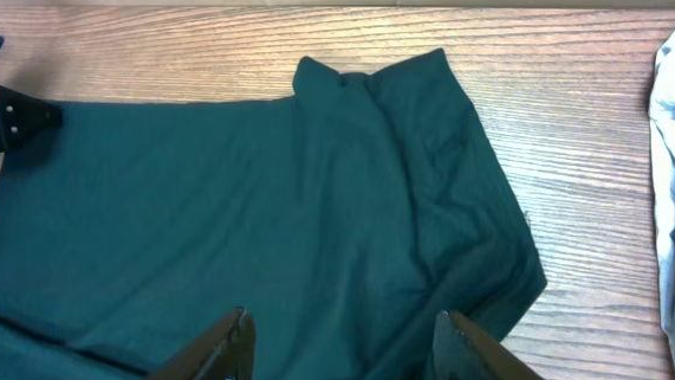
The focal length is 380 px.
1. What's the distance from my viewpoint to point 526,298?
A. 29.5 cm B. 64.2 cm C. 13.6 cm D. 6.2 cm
A. 29.5 cm
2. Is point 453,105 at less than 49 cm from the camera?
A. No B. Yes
B. Yes
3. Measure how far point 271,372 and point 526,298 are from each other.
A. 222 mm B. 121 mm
A. 222 mm
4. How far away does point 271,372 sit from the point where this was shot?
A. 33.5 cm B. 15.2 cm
A. 33.5 cm
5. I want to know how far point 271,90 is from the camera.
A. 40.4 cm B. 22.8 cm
A. 40.4 cm
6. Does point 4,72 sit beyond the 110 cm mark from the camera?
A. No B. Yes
A. No
